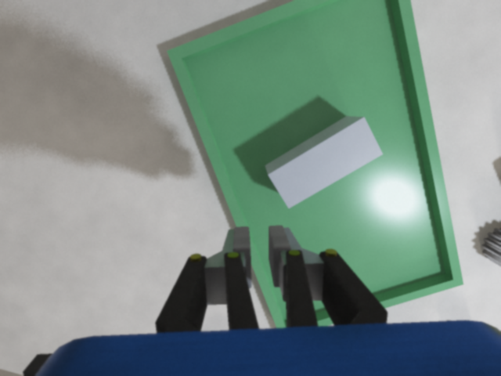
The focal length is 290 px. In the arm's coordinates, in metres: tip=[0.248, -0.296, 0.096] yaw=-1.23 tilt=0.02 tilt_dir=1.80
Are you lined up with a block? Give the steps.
Block: pixel (323, 159)
Where the gripper would land: (255, 199)
Error right in the image ≈ 0.045 m
Error up in the image ≈ 0.036 m
Image right, in the arm's axes = (cos(yaw), sin(yaw)) = (cos(-1.23), sin(-1.23)) = (0.334, -0.942)
Image up, in the arm's axes = (-sin(yaw), cos(yaw)) = (0.942, 0.334)
Move = error right * image right + error up * image up = 0.045 * (0.334, -0.942) + 0.036 * (0.942, 0.334) = (0.049, -0.030) m
New position = tip + move = (0.248, -0.296) + (0.049, -0.030) = (0.297, -0.326) m
Length of the move = sqrt(0.049^2 + (-0.030)^2) = 0.057 m
Lined up (within 0.02 m)? 0.057 >= 0.02, so no
